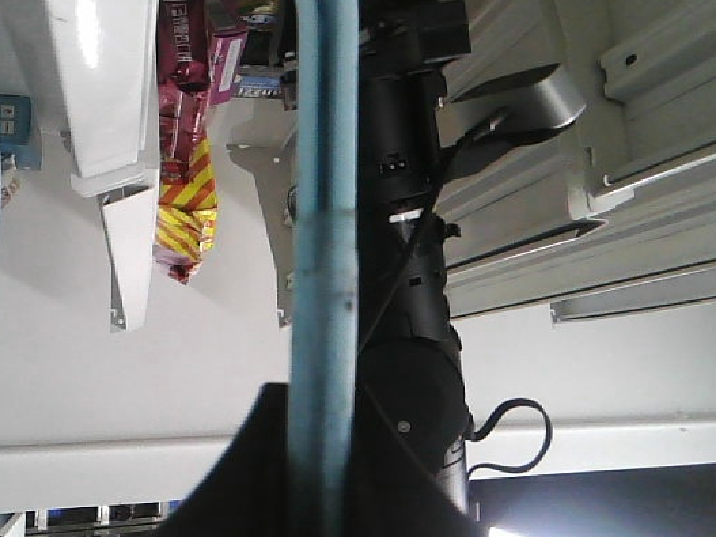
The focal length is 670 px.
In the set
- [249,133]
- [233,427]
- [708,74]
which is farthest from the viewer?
[233,427]

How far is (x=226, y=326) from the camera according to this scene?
53.02 inches

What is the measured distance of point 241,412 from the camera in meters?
1.349

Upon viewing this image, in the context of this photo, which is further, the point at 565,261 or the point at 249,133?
the point at 249,133

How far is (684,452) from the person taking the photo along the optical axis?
5.489ft

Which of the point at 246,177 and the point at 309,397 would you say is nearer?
the point at 309,397

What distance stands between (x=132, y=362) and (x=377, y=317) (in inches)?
42.18

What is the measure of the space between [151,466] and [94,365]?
227 millimetres

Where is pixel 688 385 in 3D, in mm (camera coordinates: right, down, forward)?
(797, 283, 1682)

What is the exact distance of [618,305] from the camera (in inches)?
49.88

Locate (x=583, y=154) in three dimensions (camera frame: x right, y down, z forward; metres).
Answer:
(0.139, -0.071, 0.423)

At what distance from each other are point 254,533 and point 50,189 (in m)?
1.319

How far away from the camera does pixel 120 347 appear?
127.9 cm

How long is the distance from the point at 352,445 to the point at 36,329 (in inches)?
51.06

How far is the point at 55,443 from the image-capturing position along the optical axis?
4.029 feet

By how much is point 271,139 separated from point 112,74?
991 mm

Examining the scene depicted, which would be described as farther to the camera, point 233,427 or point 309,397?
point 233,427

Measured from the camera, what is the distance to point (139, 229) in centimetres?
43.8

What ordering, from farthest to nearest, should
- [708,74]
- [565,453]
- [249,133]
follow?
1. [565,453]
2. [249,133]
3. [708,74]

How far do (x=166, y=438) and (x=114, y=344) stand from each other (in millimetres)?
210

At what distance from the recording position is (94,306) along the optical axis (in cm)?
126.7

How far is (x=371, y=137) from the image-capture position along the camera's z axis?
12.62 inches

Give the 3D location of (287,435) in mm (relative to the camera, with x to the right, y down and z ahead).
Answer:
(-10, 23, 92)
